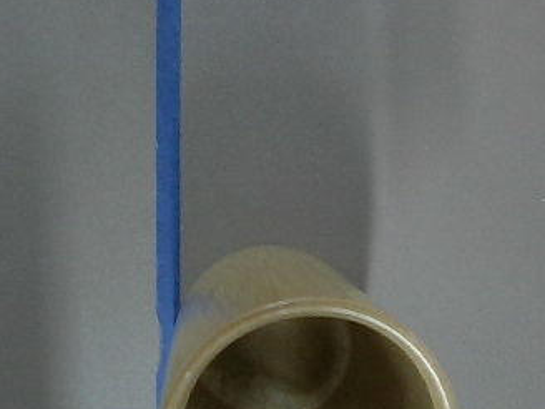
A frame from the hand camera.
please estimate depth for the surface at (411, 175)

333 millimeters or so.

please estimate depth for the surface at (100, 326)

327 millimeters or so.

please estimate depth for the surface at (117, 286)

326 millimeters or so.

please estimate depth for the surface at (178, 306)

327 millimeters or so.

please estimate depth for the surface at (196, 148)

324 millimeters or so.

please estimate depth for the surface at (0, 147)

318 millimeters or so.

